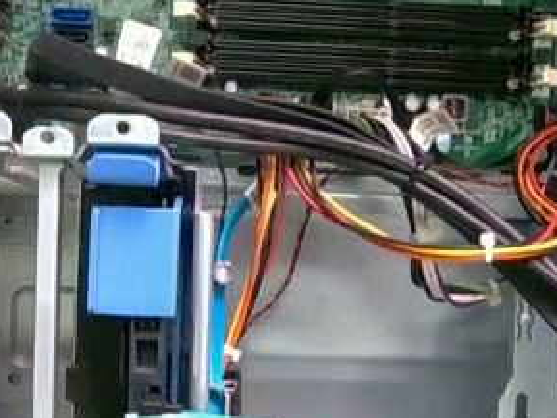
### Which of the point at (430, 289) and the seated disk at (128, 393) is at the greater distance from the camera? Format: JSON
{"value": "point at (430, 289)"}

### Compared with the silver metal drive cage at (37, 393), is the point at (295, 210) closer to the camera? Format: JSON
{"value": false}

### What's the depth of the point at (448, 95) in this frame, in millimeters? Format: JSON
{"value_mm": 335}

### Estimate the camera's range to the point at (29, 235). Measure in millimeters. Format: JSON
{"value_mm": 331}

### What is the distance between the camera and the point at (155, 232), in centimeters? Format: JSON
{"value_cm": 18.3}

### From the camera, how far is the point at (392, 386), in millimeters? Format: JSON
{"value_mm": 344}

